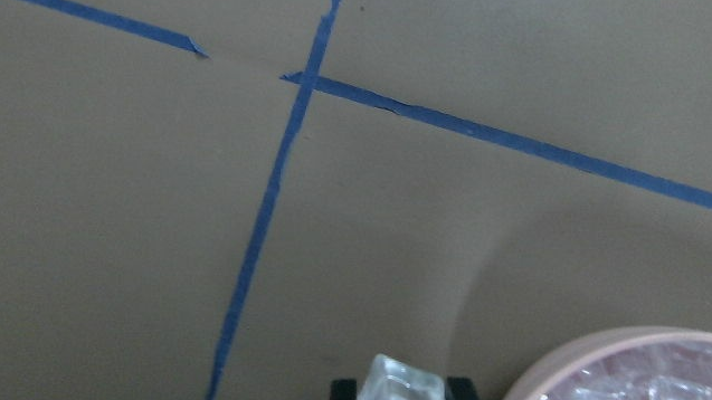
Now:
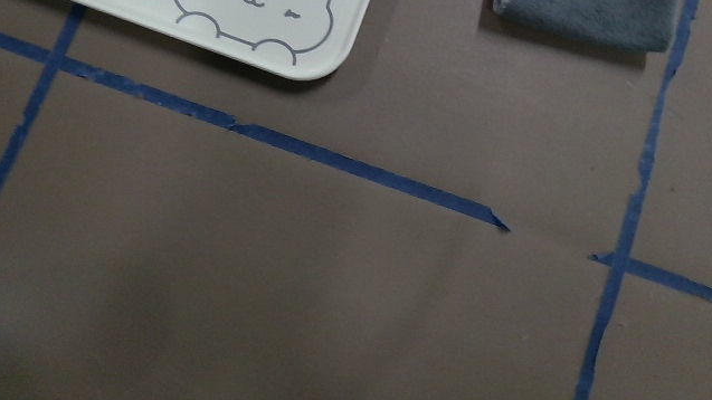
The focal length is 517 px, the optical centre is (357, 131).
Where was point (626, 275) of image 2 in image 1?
[314, 92]
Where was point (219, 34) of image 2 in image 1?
out of view
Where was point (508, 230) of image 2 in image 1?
[205, 56]
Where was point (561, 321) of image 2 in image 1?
[251, 135]
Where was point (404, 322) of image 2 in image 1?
[111, 141]
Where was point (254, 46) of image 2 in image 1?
out of view
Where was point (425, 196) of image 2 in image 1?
[131, 29]
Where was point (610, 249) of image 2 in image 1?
[300, 69]
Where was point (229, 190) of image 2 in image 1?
out of view
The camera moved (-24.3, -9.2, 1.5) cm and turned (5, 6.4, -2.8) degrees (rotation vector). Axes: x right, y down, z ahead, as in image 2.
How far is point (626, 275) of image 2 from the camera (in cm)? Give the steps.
Match in image 1: (314, 92)
Lens distortion: small
Corrected for the turn = (314, 92) rotated by (-5, -6.4, 2.8) degrees = (256, 133)
Parallax in x = 256 - 626 = -370 px
Pixels from centre = 256 - 357 = -101 px
Depth = (focal length * move right - pixels from centre * move ahead) / parallax = (517 * (-24.3) - (-101) * 1.5) / (-370) = (-12563.1 - (-151.5)) / (-370) = -12411.6 / (-370) = 33.5 cm
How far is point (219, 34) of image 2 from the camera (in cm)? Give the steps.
Match in image 1: out of view, so can't triangulate
Estimated depth: about 34.9 cm
